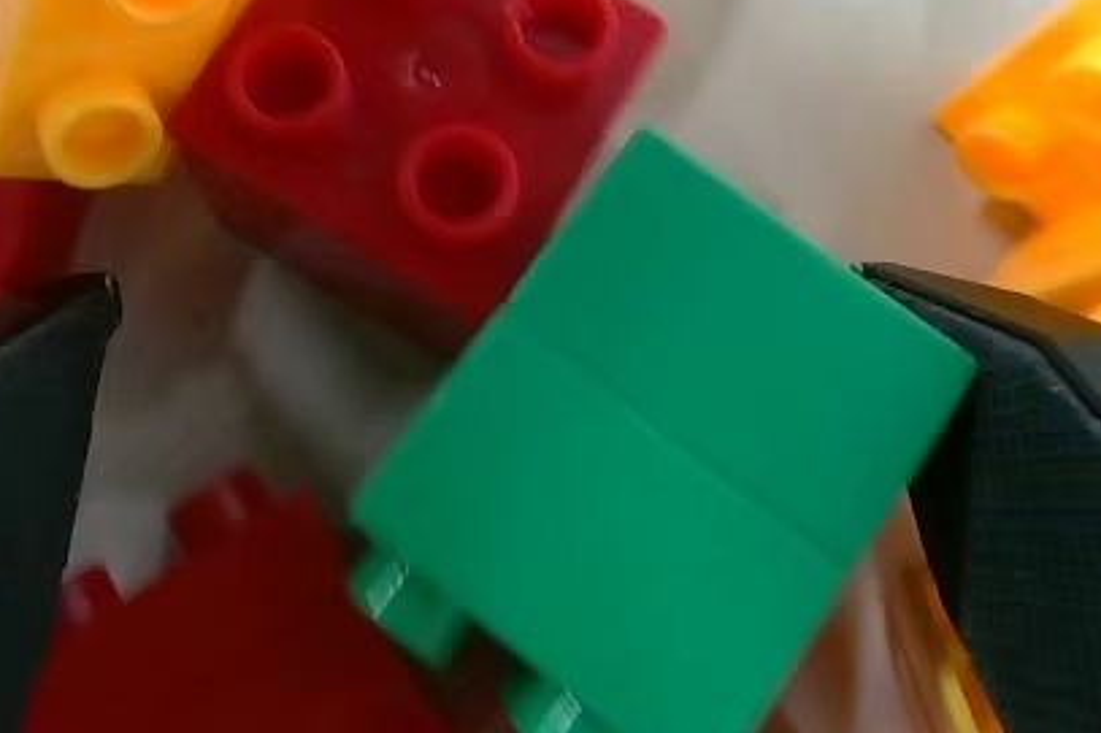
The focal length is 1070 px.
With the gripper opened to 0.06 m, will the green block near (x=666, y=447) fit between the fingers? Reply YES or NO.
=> YES
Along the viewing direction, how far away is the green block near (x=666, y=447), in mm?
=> Seen from the camera, the green block near (x=666, y=447) lies at a depth of 81 mm.
